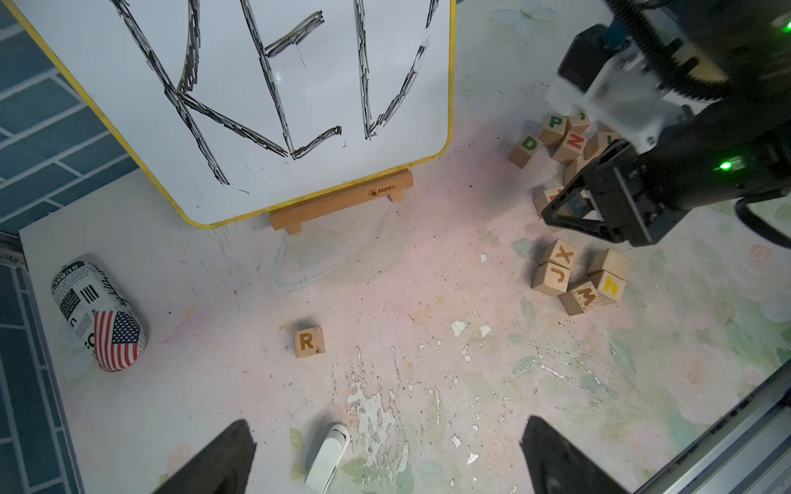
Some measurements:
Q1. A curtain drawn across the picture starting from the right side would cover which first, the white clip at (328,457) or the printed can at (99,317)?
A1. the white clip

Q2. A horizontal scan of the image sees the white clip at (328,457) before the printed can at (99,317). At which edge, right or left, does the scan finish?
A2. left

